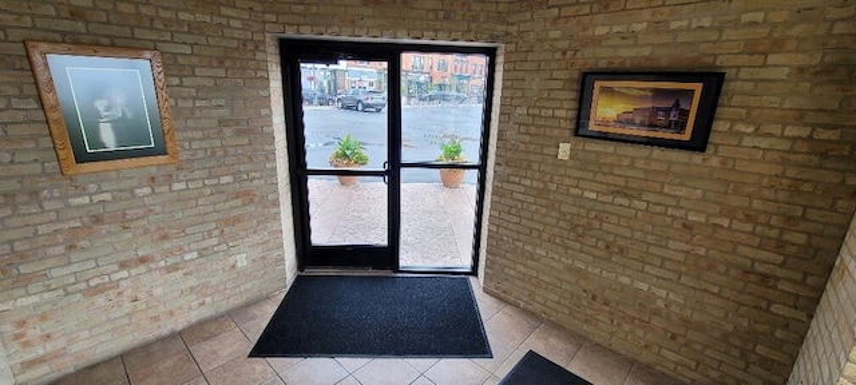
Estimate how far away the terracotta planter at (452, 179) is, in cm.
441.0
